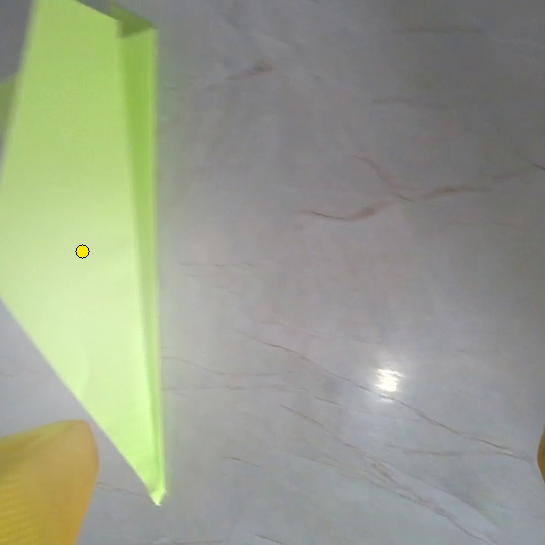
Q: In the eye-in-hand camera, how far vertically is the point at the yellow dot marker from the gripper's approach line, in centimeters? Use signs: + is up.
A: +1.0
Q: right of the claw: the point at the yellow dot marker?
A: no
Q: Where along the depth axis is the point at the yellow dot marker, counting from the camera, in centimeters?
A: 15.7
